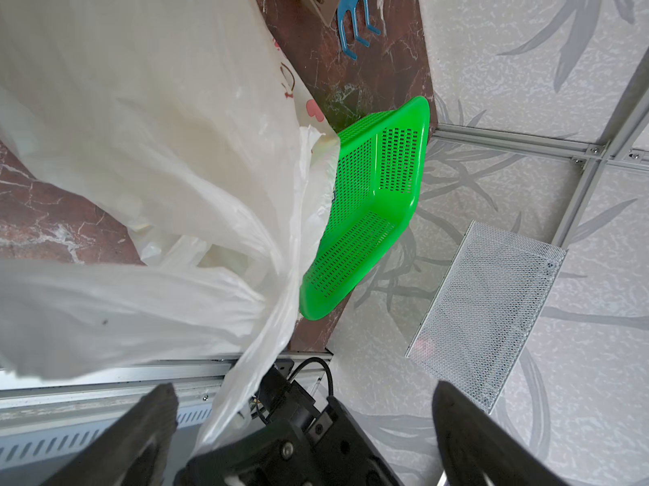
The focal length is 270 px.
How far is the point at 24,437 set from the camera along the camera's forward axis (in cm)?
26.1

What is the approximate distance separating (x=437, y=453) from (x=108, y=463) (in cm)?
79.8

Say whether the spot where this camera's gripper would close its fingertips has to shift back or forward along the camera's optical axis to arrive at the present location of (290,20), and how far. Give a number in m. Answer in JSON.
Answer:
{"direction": "forward", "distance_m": 0.244}

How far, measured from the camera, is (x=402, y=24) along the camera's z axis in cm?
52.3

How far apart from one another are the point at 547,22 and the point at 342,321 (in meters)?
0.765

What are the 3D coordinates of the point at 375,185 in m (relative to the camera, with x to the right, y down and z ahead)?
(0.115, -0.125, 0.643)

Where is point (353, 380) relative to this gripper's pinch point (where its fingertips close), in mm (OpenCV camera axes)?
(89, 318, 694)

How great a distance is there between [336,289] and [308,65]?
0.342 metres

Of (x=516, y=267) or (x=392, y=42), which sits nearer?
(x=392, y=42)

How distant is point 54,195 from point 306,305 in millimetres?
333

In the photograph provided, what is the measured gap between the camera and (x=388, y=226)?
24.61 inches

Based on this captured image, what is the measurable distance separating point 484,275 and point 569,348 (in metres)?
0.204

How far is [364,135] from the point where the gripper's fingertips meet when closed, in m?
0.340

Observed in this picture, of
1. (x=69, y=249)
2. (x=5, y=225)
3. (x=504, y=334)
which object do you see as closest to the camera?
(x=5, y=225)

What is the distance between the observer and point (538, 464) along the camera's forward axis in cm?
6.6

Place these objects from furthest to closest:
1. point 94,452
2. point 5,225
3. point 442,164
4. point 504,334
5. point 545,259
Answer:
point 442,164 > point 504,334 > point 545,259 > point 5,225 > point 94,452

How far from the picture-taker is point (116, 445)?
6.4 cm

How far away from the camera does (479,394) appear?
641 mm

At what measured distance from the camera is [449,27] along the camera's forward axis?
23.71 inches

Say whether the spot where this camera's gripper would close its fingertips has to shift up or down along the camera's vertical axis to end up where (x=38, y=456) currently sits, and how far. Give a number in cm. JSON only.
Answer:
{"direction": "down", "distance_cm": 17.4}

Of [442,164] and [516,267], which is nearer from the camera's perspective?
[516,267]

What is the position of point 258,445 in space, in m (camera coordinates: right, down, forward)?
(-0.034, 0.096, 0.136)

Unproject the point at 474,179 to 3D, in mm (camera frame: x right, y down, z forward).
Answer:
(422, -169, 816)

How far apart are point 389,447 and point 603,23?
0.901 meters

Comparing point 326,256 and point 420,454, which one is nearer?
point 326,256

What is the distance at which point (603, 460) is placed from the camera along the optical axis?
0.566 metres

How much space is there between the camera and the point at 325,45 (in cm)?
39.6
